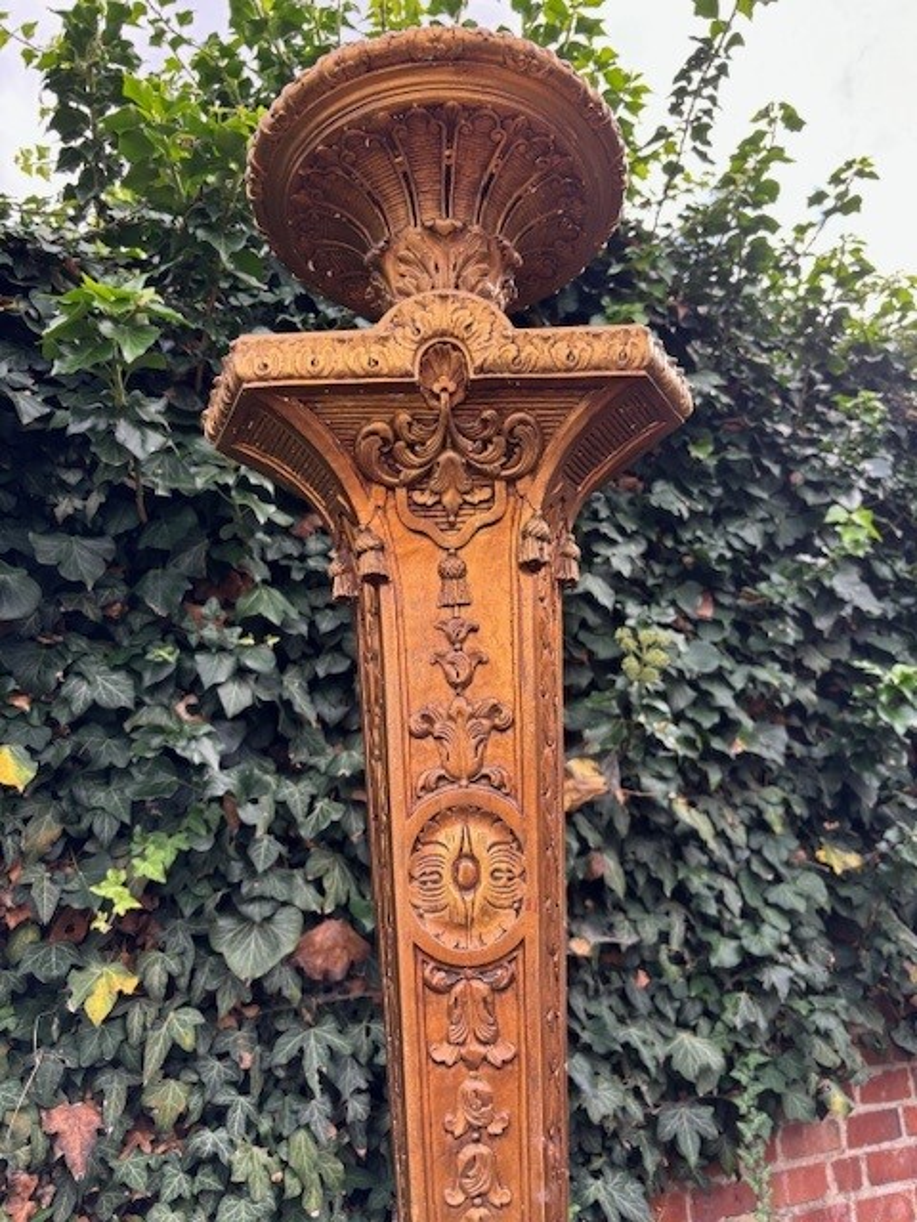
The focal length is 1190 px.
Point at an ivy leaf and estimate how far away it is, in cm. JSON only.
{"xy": [256, 940], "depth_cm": 131.2}
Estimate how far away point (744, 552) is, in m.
1.718
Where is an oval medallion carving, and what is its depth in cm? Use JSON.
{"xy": [467, 877], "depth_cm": 90.3}
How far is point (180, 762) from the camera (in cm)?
133.4
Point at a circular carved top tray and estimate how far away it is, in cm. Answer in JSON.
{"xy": [436, 168], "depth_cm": 91.1}
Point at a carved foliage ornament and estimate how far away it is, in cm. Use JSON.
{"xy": [447, 445], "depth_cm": 91.1}
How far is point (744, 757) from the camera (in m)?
1.645
